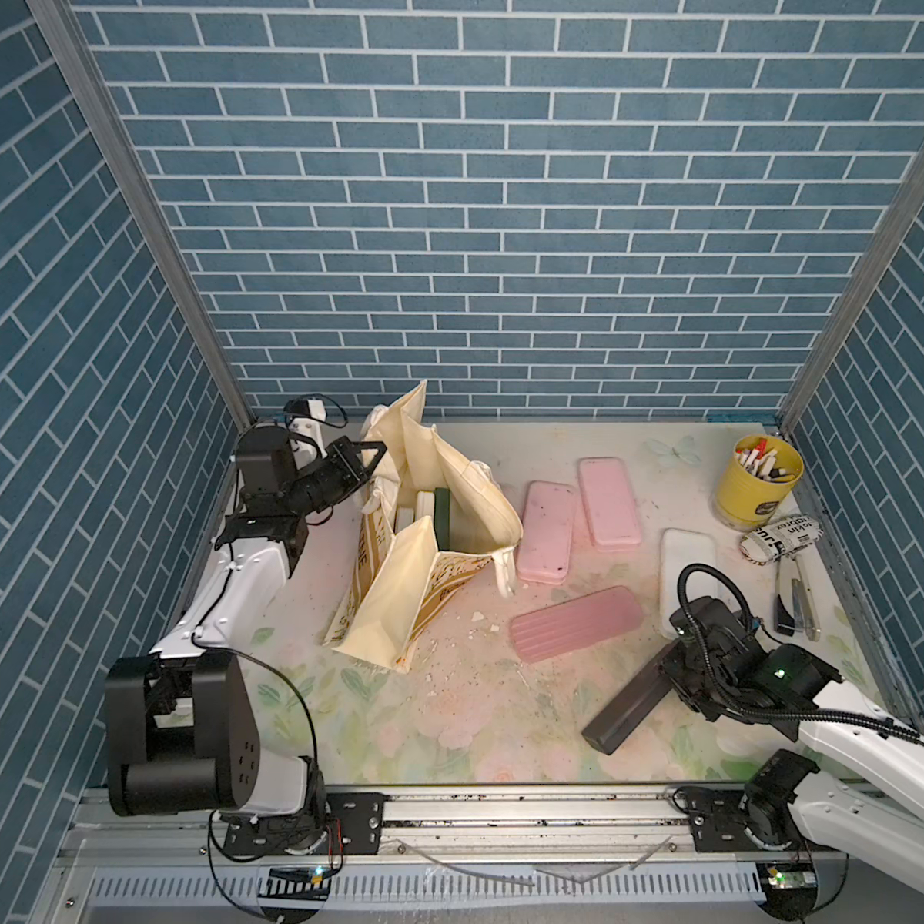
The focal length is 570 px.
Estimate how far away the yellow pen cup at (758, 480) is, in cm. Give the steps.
Physical span ≈ 17.1 cm
Opposite edges: (740, 525), (777, 436)
Span in pixels = √((777 − 740)² + (525 − 436)²) = 96 px
Depth = focal length × physical span / span in pixels = 570 × 17.1 / 96 = 101.5 cm
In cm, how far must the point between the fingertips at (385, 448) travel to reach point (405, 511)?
16.7
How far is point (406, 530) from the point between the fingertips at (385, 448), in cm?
17.5
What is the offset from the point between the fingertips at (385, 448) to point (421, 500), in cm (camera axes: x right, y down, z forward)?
3.4, 8.5, 15.0
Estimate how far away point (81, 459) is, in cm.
77.6
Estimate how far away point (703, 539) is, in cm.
102.5
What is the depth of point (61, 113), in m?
0.743
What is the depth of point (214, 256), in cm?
97.1
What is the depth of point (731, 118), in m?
0.815
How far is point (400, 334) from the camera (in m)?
1.105
